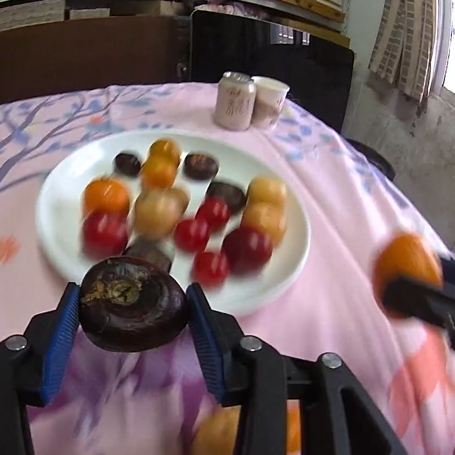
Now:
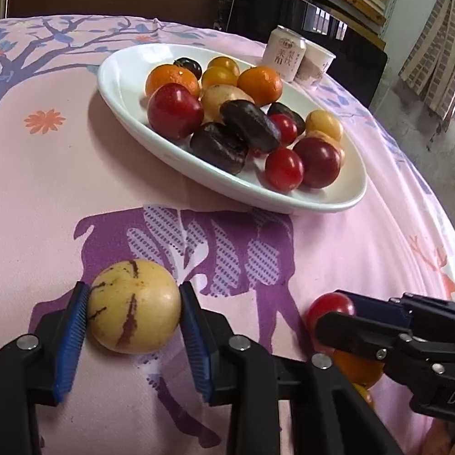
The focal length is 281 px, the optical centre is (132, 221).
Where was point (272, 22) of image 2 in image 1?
[239, 45]
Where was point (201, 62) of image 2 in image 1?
[141, 150]
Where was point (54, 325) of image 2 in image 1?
on the gripper
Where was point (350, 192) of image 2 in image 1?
[290, 265]
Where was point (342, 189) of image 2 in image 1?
[282, 263]
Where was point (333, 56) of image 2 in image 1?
[287, 88]
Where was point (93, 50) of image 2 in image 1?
[46, 150]
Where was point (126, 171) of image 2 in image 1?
hidden
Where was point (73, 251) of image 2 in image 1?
hidden
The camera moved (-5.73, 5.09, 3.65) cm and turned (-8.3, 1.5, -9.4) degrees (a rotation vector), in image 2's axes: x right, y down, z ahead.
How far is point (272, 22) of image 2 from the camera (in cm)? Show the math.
In image 1: (239, 45)
Lens distortion: too large to triangulate
Depth by eye ≈ 186.7 cm
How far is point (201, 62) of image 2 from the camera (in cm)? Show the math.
In image 1: (141, 150)
Lens distortion: too large to triangulate
Depth by eye ≈ 28.9 cm
